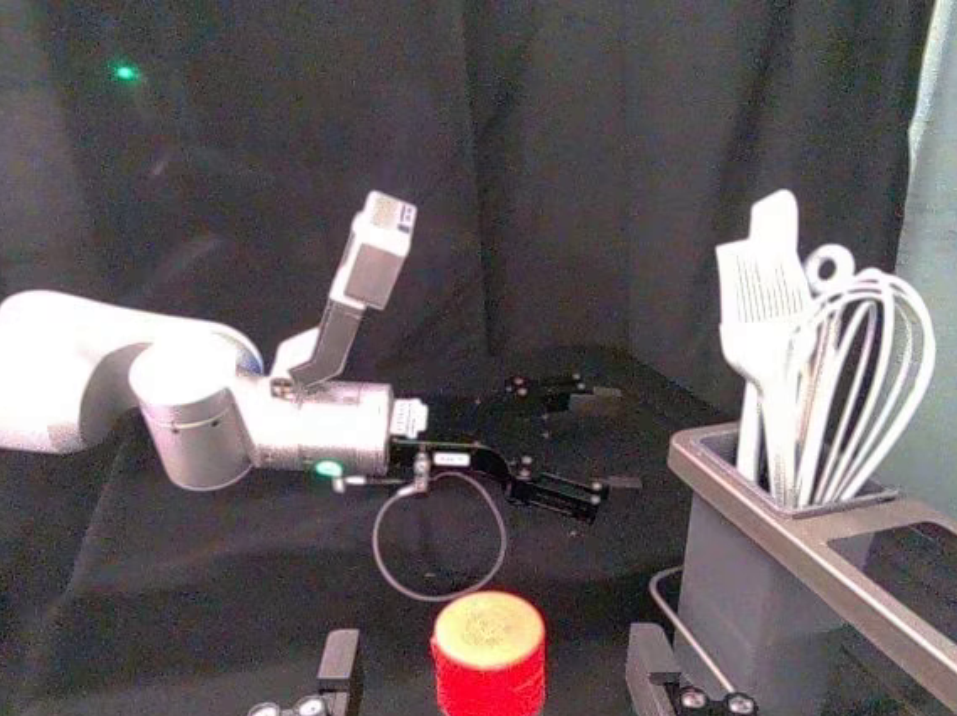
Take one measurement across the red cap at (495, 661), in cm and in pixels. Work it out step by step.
Actual span ≈ 2.8 cm
Edges: (434, 661), (545, 661)
Span in the image = 545 − 434 = 111 px
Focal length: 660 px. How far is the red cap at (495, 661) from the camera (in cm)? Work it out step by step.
Depth = focal length × actual span / span in the image = 660 × 2.8 / 111 = 16.6 cm
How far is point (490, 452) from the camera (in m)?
0.39
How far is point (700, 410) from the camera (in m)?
0.70
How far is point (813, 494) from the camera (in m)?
0.25
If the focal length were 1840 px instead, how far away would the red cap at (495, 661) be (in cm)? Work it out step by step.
Depth = focal length × actual span / span in the image = 1840 × 2.8 / 111 = 46.4 cm
